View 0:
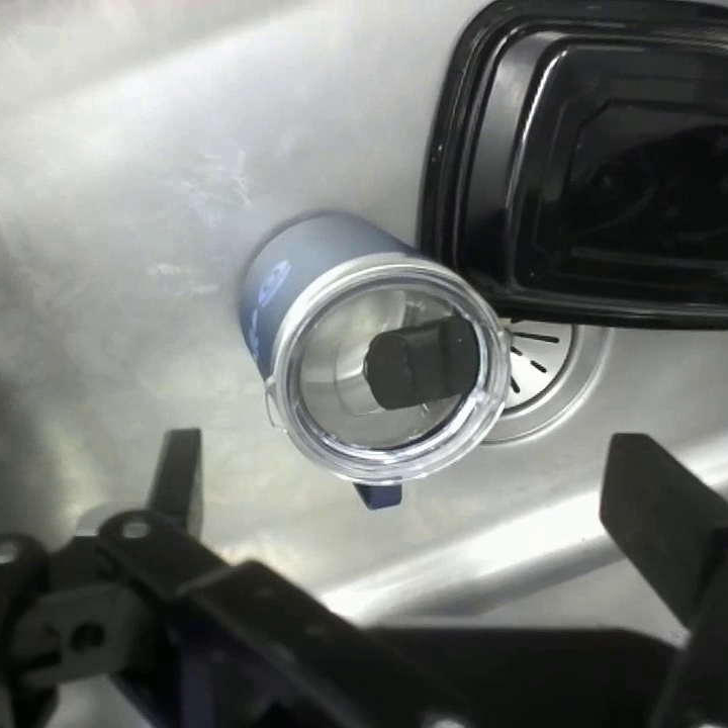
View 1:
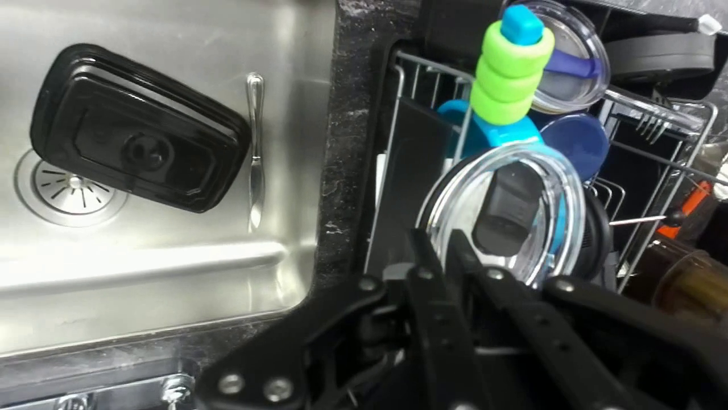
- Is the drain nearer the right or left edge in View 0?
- right
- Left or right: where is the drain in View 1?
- left
